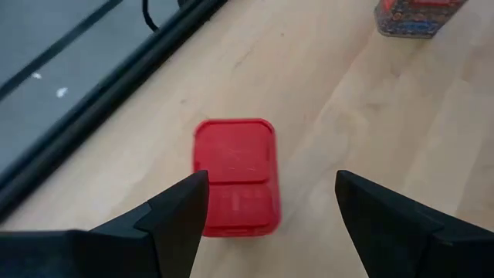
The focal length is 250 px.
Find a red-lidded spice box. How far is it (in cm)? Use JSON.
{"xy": [411, 18], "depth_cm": 25.5}
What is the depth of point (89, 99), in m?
0.217
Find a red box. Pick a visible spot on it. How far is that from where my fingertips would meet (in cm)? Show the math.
Where the fingertips would meet: pixel (272, 185), depth: about 11.0 cm
Red box: pixel (235, 142), depth: about 13.8 cm
Ahead = object depth - fingertip depth = 13.8 - 11.0 = 2.8 cm
Right of the fingertips: about -1.7 cm
Down from the fingertips: about -1.9 cm
Distance = sqrt(ahead^2 + right^2 + down^2) = sqrt(2.8^2 + (-1.7)^2 + (-1.9)^2) = 3.8 cm
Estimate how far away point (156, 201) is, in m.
0.076
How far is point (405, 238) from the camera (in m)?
0.066
